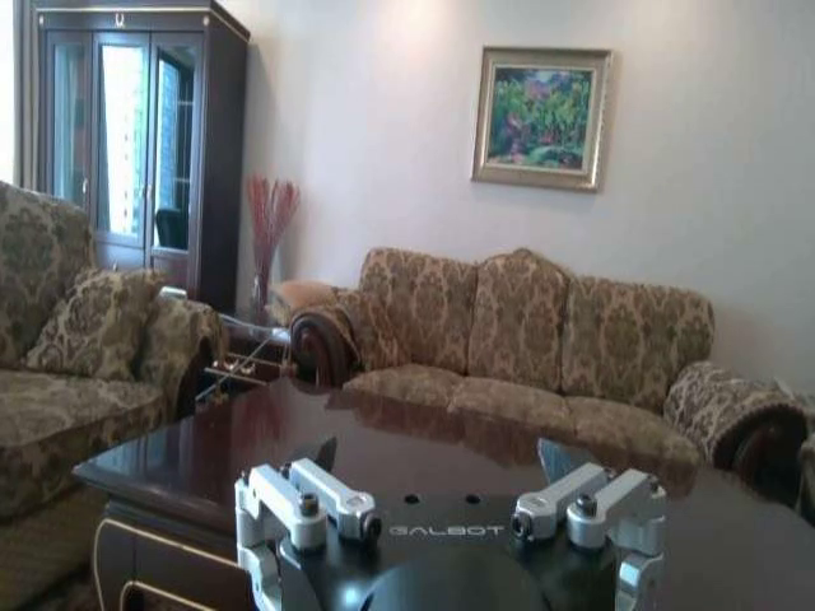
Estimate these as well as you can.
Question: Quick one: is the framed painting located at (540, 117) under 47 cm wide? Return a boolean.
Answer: false

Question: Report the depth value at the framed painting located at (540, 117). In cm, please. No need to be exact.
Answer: 260 cm

